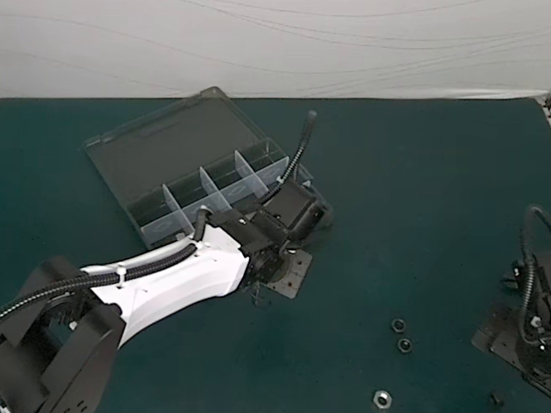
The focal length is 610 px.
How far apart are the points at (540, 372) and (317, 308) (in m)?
0.346
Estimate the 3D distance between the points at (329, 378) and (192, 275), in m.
0.413
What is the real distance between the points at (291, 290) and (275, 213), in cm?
15.1
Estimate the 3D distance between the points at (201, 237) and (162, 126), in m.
0.625
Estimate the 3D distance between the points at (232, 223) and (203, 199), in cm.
35.5
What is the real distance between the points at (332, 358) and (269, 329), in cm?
10.7
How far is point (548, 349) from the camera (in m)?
0.611
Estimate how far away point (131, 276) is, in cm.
51.8
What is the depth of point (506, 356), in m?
0.744
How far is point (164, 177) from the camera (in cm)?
109.7
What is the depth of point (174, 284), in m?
0.557
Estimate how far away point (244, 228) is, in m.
0.671
